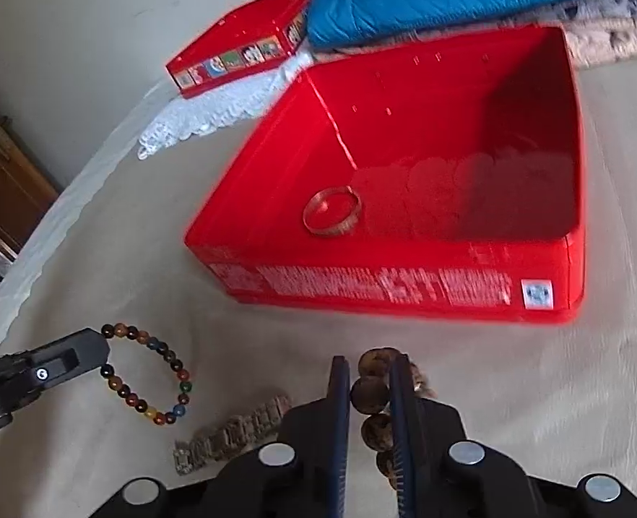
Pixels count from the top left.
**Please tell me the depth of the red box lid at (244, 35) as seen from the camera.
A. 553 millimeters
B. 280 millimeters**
A.

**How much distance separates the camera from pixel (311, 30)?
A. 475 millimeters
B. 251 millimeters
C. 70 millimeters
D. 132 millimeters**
A.

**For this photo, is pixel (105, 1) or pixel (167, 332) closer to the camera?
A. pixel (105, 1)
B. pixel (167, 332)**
B.

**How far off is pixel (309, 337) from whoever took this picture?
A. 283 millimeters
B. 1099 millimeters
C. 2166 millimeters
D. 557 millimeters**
A.

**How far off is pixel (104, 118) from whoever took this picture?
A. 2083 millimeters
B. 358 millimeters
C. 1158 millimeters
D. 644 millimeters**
C.

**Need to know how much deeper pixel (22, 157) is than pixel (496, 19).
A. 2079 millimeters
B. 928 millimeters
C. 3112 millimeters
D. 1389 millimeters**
B.

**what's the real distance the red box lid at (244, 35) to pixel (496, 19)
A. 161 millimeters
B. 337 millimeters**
B.

